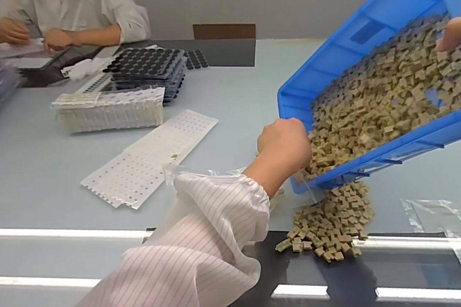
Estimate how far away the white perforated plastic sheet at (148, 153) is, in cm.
59.9
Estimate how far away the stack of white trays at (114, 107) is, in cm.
65.8
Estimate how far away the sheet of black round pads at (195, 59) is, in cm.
92.0
